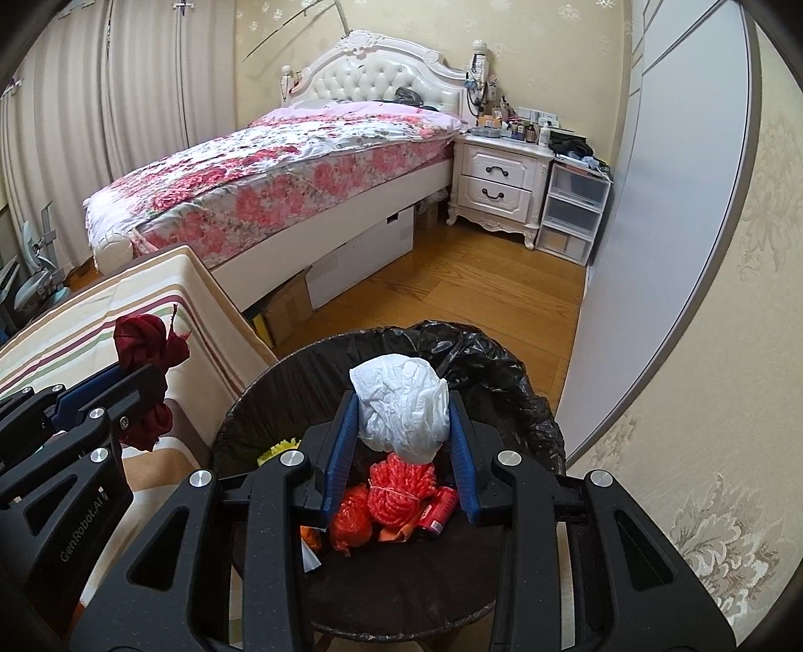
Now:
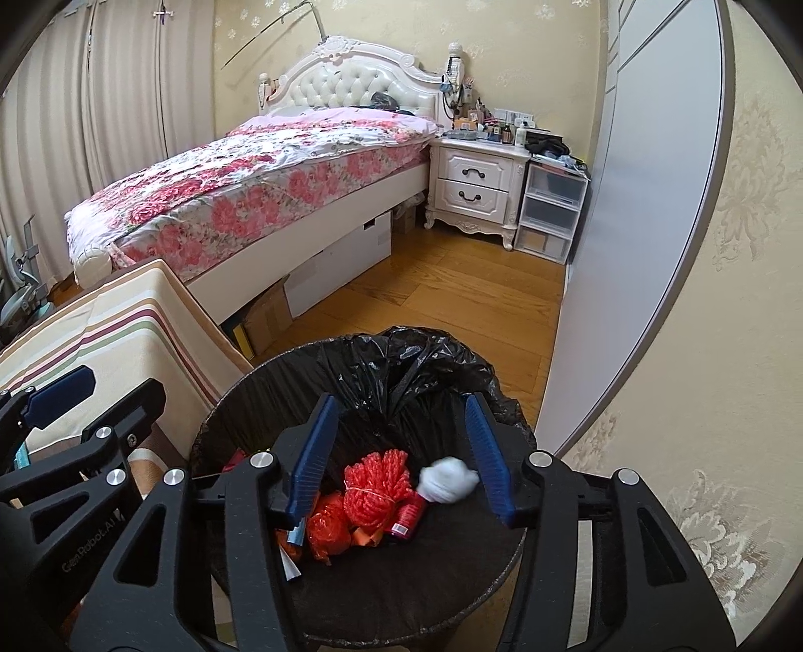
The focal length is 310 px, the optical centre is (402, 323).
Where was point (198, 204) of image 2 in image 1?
[223, 193]
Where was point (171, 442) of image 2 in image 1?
[196, 430]
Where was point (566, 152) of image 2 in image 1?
[589, 153]
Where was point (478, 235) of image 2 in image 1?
[499, 234]
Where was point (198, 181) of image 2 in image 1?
[223, 170]
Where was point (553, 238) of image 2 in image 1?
[575, 239]
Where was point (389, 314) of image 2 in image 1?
[408, 309]
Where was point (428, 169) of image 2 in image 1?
[451, 166]
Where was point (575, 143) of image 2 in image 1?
[599, 144]
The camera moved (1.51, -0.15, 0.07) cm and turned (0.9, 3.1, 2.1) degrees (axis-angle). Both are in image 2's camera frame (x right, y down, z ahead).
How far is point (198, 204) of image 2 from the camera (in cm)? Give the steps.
Match in image 1: (223, 193)
Lens distortion: too large to triangulate
Estimated depth ~ 58.9 cm
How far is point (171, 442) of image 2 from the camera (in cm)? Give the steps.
Match in image 1: (196, 430)
Lens distortion: too large to triangulate
Estimated depth ~ 16.6 cm
